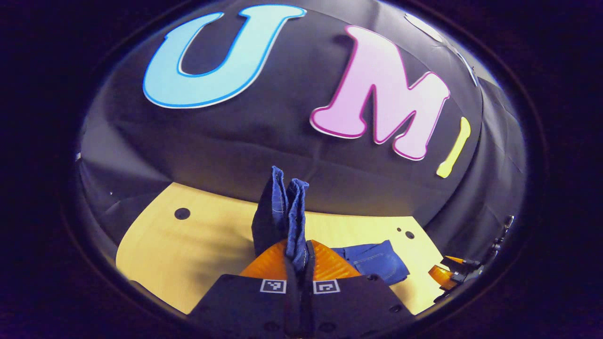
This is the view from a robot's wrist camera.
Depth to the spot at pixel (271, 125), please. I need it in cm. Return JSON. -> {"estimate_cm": 26.4}
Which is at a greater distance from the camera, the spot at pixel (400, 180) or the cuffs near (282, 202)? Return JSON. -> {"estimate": "spot at pixel (400, 180)"}
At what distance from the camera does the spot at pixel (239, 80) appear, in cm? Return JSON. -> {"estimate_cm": 20.0}
